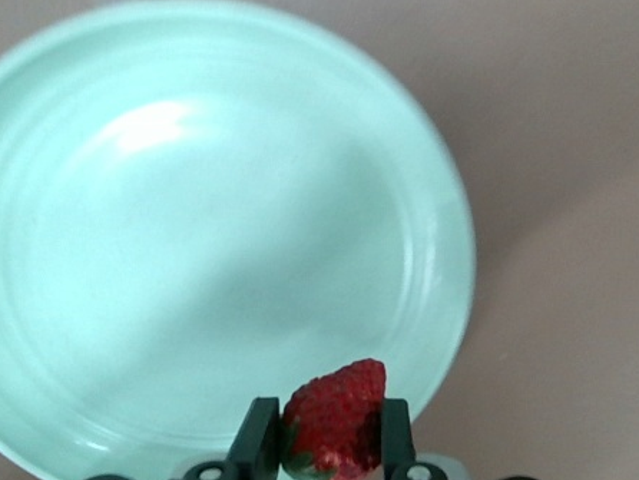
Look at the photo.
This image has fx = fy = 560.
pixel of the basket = Not visible
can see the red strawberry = Yes
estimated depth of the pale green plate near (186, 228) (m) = 0.219
